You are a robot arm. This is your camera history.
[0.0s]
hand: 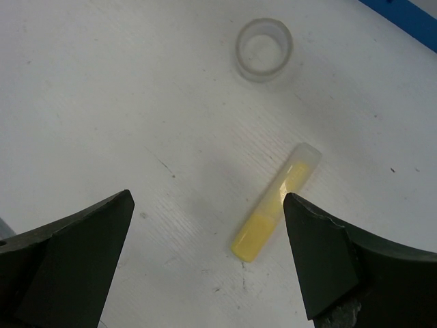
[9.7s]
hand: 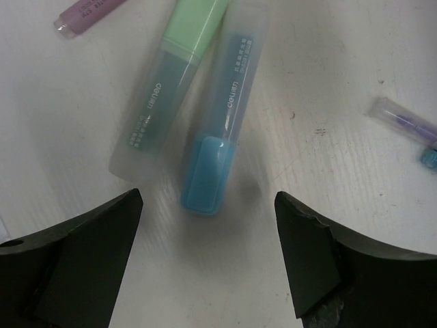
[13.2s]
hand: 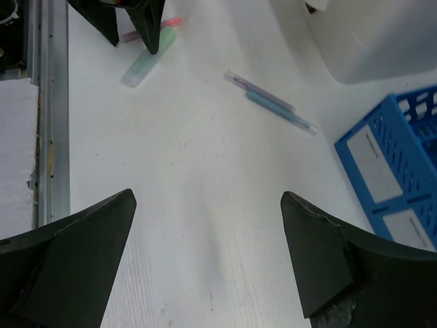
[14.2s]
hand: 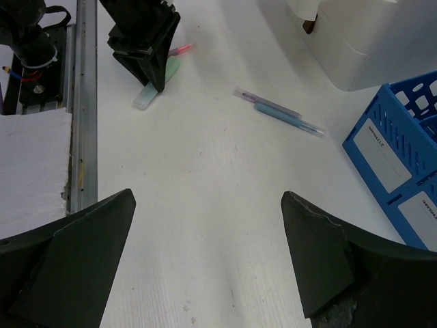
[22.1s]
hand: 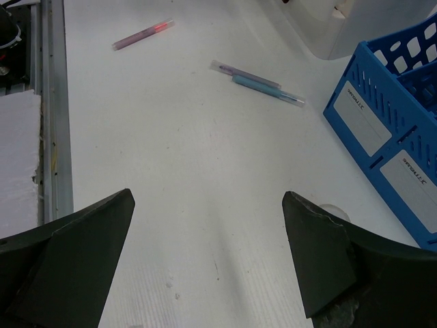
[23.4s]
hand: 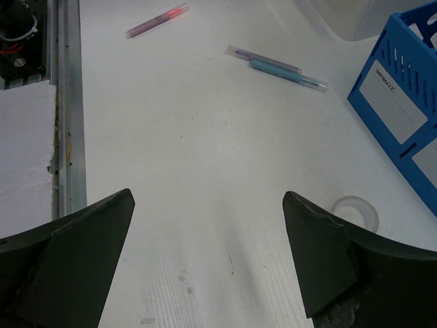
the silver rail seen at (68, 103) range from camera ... 0.416 m
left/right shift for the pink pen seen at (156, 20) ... 0.103 m to the left
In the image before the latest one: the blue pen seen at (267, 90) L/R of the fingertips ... Right
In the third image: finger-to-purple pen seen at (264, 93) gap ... 0.292 m
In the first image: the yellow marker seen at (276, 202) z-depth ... 0.235 m
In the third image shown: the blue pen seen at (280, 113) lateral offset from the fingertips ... 0.095 m to the right
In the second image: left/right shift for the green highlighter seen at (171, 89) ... 0.019 m to the left
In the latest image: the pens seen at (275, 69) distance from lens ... 0.388 m
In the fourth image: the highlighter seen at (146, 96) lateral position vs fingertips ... 0.117 m to the left
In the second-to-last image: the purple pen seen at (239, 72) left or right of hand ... Right
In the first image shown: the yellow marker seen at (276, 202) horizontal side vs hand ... Right
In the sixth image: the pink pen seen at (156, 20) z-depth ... 0.457 m
